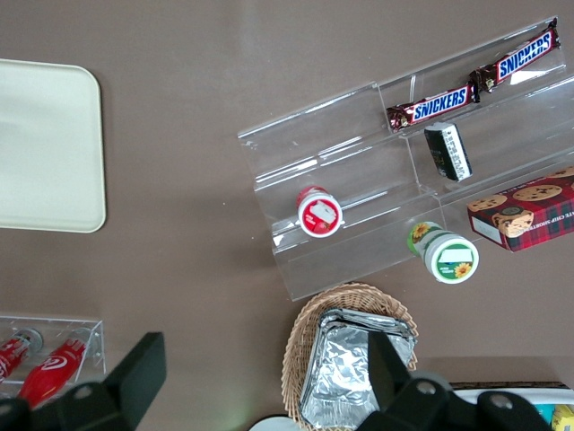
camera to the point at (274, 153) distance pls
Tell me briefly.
About 0.571 m.
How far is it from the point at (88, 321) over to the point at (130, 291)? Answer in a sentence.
My estimate is 0.100 m.
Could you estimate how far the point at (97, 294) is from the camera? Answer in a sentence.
It's roughly 0.633 m from the lens.
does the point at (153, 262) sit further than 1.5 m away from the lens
No
